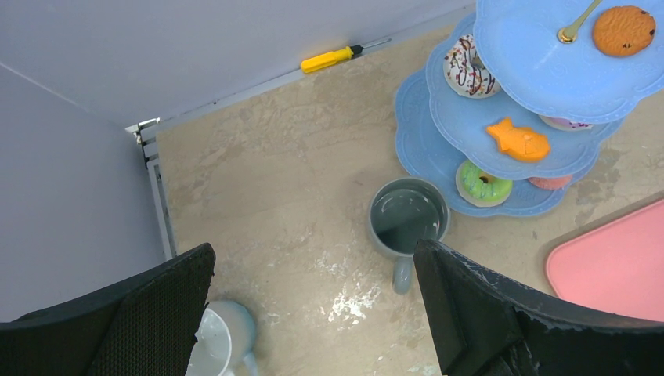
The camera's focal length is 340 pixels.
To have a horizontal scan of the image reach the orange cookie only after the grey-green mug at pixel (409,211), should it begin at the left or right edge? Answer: left
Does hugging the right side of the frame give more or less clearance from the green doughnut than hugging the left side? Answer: less
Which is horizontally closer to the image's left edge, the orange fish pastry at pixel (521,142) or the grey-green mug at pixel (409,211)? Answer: the grey-green mug
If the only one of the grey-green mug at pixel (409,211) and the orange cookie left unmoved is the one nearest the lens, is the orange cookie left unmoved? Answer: yes
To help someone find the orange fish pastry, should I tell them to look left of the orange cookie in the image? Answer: yes
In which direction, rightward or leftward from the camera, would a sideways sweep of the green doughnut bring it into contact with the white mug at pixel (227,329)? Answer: leftward
